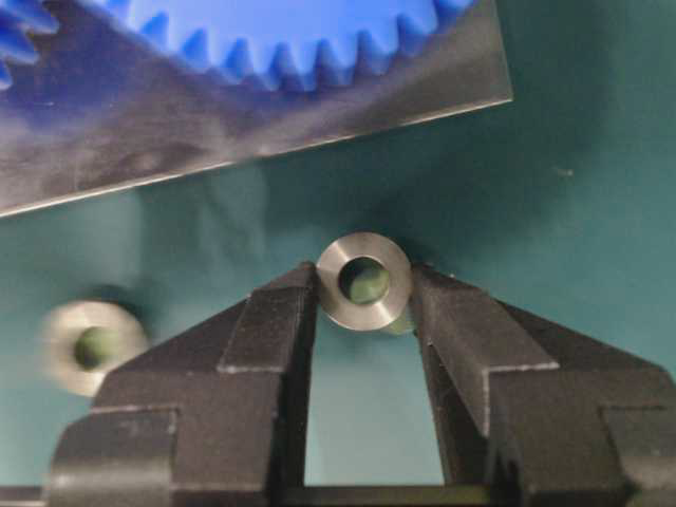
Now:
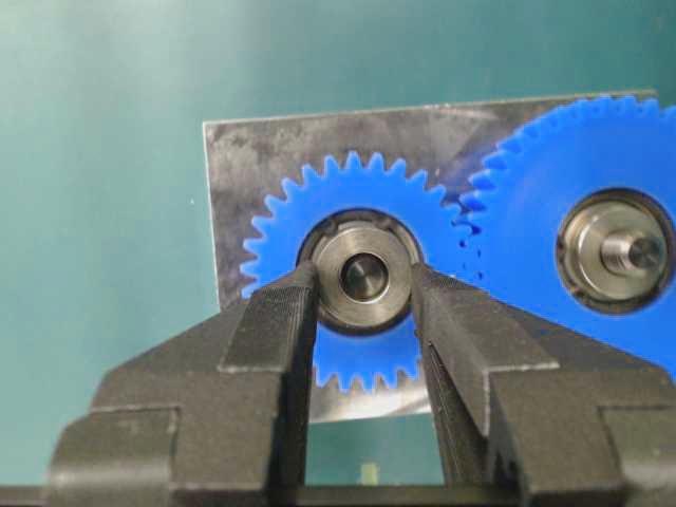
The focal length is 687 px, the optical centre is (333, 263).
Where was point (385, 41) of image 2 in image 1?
out of view
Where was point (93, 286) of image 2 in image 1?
out of view
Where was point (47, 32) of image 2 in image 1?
out of view
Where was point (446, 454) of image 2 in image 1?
on the gripper
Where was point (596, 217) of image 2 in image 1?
out of view
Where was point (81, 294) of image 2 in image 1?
out of view
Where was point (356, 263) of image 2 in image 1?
moved
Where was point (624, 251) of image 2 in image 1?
out of view
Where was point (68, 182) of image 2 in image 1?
out of view
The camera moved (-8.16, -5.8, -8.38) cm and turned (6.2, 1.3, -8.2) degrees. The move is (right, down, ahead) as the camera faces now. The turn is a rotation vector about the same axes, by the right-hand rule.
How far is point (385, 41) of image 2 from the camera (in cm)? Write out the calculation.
In image 1: out of view, so can't triangulate
Estimated depth ≈ 24.1 cm
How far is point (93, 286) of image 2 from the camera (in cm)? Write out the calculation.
In image 1: out of view, so can't triangulate
Estimated depth ≈ 24.1 cm
